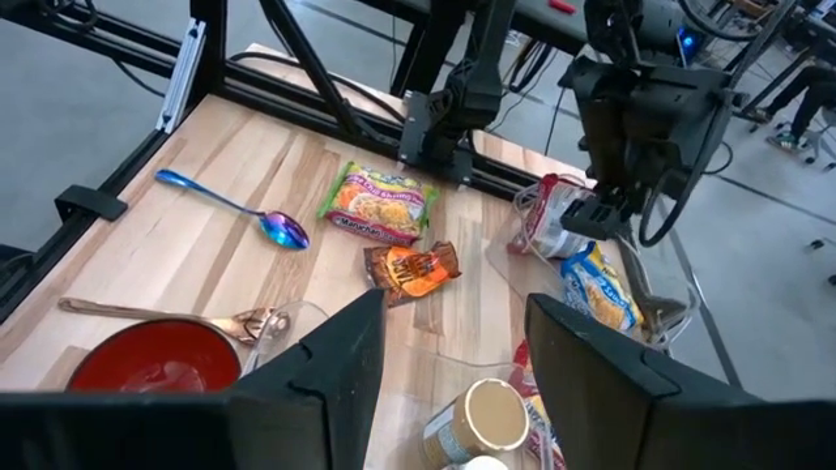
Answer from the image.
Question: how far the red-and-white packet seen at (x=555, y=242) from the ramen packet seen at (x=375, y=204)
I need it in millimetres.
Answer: 268 millimetres

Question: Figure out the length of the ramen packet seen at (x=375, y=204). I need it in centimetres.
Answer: 13.8 centimetres

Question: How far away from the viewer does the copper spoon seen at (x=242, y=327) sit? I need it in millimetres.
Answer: 419 millimetres

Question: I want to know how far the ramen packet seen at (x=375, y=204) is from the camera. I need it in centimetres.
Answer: 55.8 centimetres

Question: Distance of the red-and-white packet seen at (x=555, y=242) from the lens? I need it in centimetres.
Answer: 61.6 centimetres

